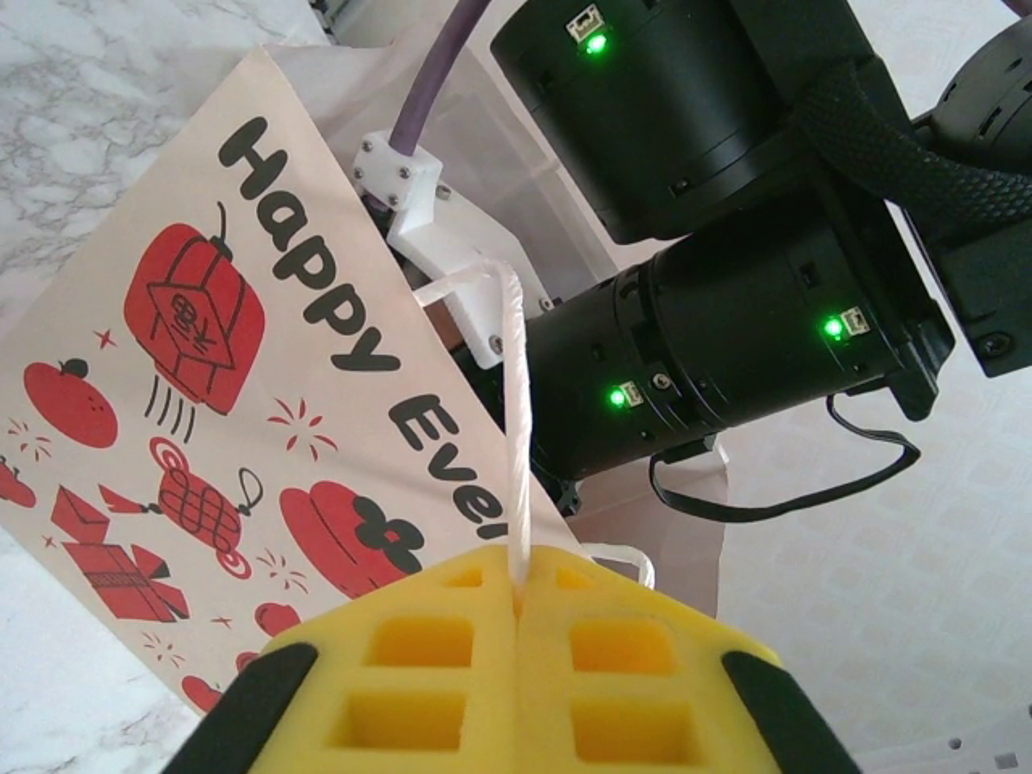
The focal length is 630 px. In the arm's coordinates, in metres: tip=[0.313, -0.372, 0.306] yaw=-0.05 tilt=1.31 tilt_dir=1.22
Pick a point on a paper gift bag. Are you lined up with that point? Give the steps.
Paper gift bag: at (249, 439)
Where the gripper would land if it went straight down: left of the image
Error right in the image ≈ -0.003 m
Error up in the image ≈ 0.071 m
Image right, in the arm's axes = (cos(yaw), sin(yaw)) = (cos(-0.05), sin(-0.05)) = (0.999, -0.050)
Image up, in the arm's axes = (-sin(yaw), cos(yaw)) = (0.050, 0.999)
Move = error right × image right + error up × image up = -0.003 × (0.999, -0.050) + 0.071 × (0.050, 0.999) = (0.001, 0.071) m
Goal = tip + move = (0.313, -0.372) + (0.001, 0.071) = (0.314, -0.301) m
Distance to move = √(0.001² + 0.071²) = 0.071 m
Lined up (within 0.02 m)? 0.071 ≥ 0.02, so no
